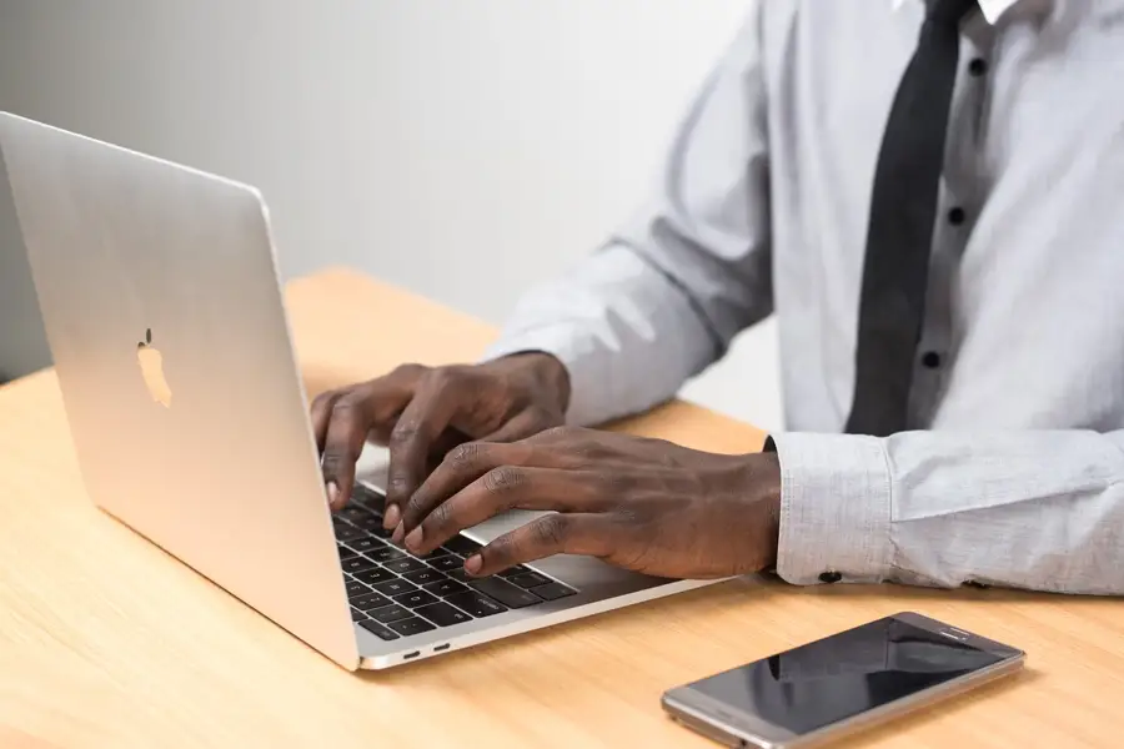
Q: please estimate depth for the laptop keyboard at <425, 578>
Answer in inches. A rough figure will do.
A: approximately 50 inches
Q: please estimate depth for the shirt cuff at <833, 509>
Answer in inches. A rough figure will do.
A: approximately 51 inches
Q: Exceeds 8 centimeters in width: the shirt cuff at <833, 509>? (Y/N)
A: N
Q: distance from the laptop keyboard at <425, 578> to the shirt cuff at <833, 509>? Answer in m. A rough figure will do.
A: approximately 0.23 meters
